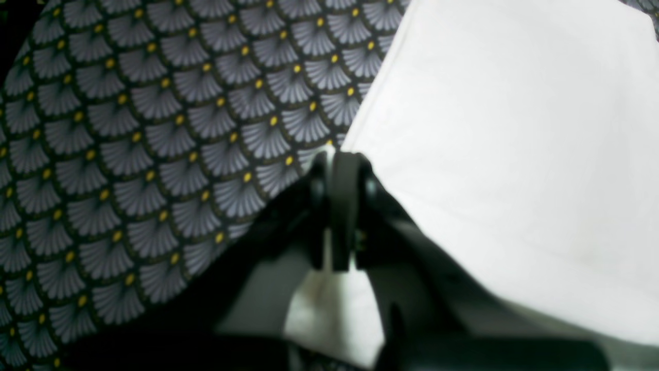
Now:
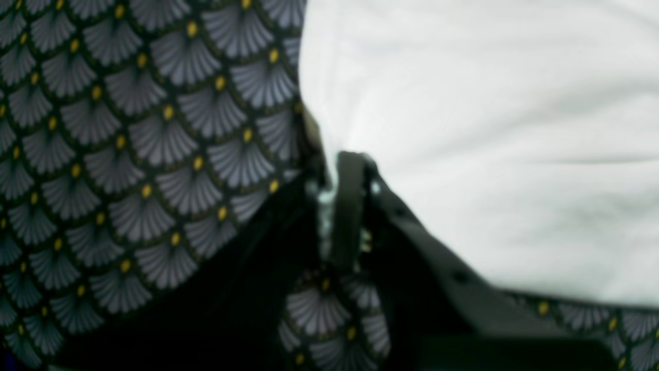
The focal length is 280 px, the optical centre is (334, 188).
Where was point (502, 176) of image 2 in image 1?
out of view
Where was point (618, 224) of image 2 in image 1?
out of view
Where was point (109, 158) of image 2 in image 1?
out of view
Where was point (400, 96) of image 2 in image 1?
out of view
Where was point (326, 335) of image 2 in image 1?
out of view
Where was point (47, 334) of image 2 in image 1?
out of view
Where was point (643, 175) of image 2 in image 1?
out of view
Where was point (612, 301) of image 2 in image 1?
out of view
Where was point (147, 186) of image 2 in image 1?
out of view
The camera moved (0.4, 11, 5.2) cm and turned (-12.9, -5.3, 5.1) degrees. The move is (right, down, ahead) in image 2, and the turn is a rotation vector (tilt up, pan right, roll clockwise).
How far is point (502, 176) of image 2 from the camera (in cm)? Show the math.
Match in image 1: out of view, so can't triangulate
Depth ~ 11.9 cm
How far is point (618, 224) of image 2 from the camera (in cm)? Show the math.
Match in image 1: out of view, so can't triangulate
Depth ~ 11.8 cm
